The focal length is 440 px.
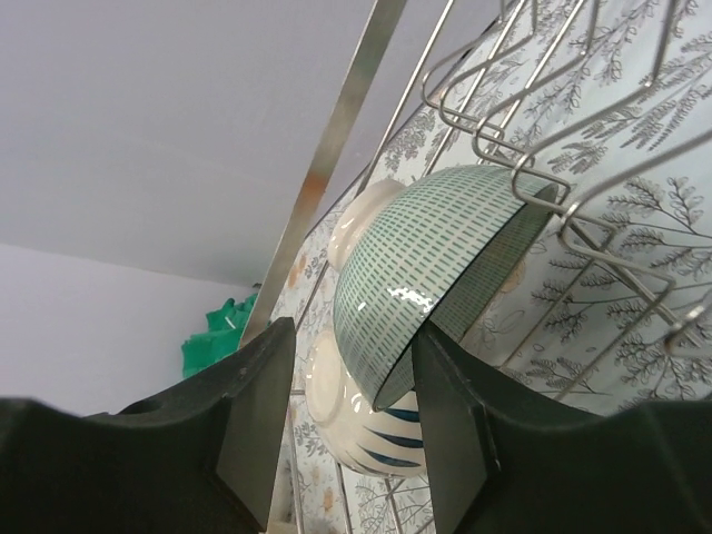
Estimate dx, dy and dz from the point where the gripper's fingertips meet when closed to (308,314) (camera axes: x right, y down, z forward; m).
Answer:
(-0.058, 0.033, 0.393)

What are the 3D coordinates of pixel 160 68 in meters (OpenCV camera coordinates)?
(-0.177, -0.184, 0.391)

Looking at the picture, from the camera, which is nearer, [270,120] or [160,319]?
[270,120]

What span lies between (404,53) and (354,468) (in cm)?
32.3

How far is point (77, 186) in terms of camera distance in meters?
0.570

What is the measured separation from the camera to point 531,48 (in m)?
0.268

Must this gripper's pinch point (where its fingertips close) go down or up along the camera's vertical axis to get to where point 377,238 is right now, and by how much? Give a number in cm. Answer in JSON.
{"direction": "up", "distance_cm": 3.1}

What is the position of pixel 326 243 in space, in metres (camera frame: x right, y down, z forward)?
(-0.037, -0.035, 0.536)

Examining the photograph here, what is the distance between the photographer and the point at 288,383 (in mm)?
137

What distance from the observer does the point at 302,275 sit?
60.0cm

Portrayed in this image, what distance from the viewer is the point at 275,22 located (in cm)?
34.5

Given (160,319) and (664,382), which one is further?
(160,319)

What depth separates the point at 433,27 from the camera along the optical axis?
1.126ft

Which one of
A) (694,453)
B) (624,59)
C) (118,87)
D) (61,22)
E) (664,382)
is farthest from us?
(118,87)

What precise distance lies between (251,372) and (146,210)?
1.998 ft

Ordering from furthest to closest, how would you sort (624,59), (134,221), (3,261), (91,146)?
1. (3,261)
2. (134,221)
3. (91,146)
4. (624,59)

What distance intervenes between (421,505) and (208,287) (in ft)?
2.259

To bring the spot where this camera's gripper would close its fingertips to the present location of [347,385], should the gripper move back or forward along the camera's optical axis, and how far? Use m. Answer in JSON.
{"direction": "forward", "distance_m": 0.077}

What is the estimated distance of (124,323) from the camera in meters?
0.775

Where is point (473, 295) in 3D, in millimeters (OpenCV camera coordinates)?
(57, 12, 214)

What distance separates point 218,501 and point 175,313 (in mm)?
816

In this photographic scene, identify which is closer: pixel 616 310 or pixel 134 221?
pixel 616 310

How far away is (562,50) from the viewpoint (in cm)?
24.4

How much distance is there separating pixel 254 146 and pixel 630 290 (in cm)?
40.9

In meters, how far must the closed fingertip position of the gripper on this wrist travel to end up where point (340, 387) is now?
0.092

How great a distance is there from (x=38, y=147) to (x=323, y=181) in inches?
17.35

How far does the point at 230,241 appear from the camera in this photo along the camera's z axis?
0.707 meters
